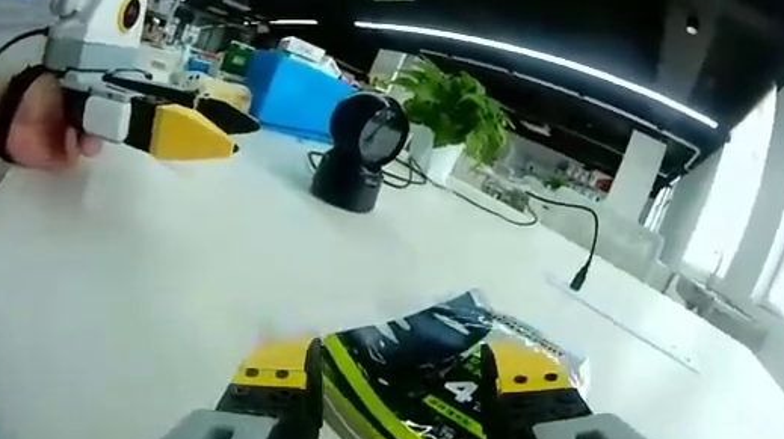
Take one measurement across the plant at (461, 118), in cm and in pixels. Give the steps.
True size ≈ 32.9 cm
Opposite edges: (415, 67), (495, 157)
Size in pixels = √((495 − 415)² + (157 − 67)²) = 120 px
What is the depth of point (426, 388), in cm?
12.2
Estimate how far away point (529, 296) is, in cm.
33.1
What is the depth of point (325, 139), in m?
0.693
